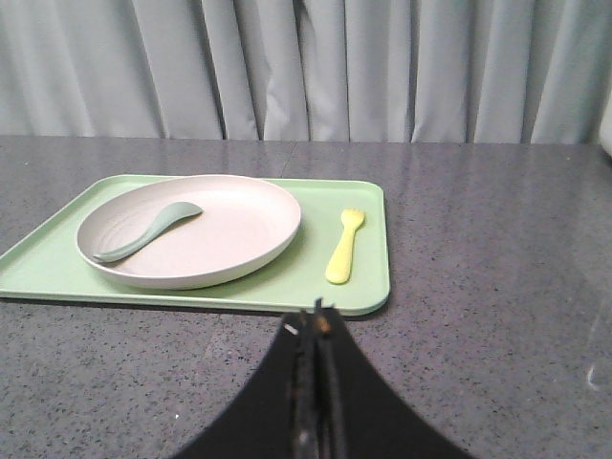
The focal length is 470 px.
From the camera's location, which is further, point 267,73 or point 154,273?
point 267,73

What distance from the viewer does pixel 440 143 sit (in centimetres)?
78.1

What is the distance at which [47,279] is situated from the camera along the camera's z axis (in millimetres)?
448

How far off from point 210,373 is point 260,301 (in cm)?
7.1

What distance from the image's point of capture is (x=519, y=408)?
1.007ft

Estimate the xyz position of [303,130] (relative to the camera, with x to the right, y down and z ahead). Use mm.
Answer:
(1, -152, 812)

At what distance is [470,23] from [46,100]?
0.722 m

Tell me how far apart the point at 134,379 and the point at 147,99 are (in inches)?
23.46

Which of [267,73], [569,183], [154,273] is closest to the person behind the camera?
[154,273]

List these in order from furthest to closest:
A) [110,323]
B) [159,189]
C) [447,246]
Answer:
1. [159,189]
2. [447,246]
3. [110,323]

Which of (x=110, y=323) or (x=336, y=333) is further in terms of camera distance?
(x=110, y=323)

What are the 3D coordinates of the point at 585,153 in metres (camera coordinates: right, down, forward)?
(0.427, -0.098, 0.718)

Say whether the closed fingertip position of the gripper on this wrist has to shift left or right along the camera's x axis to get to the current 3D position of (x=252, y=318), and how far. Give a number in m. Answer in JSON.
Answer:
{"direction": "left", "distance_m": 0.045}

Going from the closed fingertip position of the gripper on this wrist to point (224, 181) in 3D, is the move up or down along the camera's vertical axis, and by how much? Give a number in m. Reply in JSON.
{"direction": "up", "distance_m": 0.078}

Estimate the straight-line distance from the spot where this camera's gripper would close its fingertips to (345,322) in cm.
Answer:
27.6

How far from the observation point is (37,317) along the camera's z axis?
402mm

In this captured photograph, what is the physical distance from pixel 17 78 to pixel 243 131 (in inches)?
16.05

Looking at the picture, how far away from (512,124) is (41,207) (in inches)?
27.18

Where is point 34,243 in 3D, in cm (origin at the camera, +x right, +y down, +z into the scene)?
(-28.5, 2.6, 50.5)

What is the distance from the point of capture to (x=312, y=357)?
91 millimetres

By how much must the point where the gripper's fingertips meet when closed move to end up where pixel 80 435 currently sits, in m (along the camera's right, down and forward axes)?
(-0.142, 0.104, 0.182)

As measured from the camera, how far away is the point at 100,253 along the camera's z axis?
1.481ft

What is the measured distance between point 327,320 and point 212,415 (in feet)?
0.776

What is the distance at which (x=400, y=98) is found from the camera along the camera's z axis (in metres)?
0.769

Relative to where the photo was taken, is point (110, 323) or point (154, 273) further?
point (154, 273)

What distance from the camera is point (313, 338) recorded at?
0.316 ft

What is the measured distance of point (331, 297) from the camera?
1.348 feet
